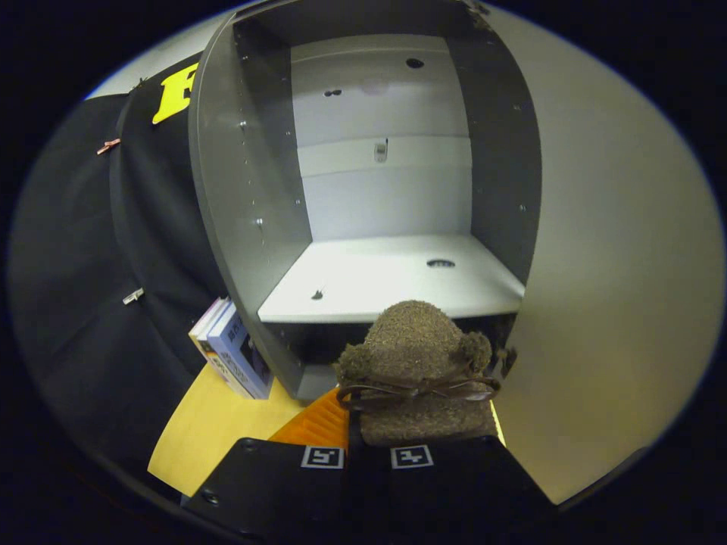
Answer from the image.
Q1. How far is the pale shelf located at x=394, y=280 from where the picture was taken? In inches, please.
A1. about 13.0 inches

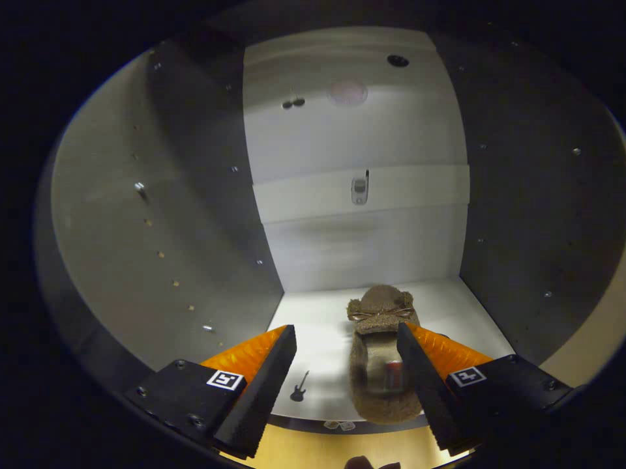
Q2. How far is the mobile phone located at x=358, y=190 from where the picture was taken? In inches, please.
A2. about 11.9 inches

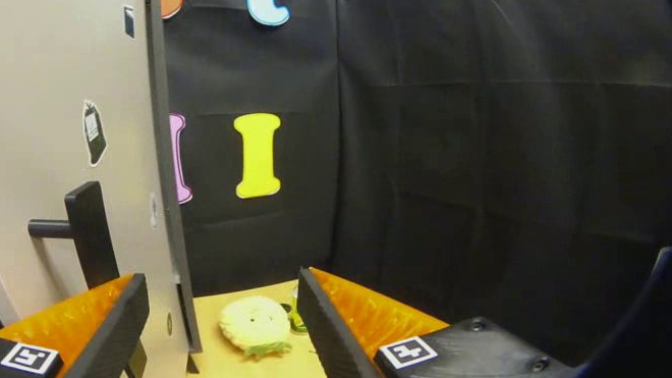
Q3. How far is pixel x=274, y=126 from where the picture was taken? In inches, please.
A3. about 37.6 inches

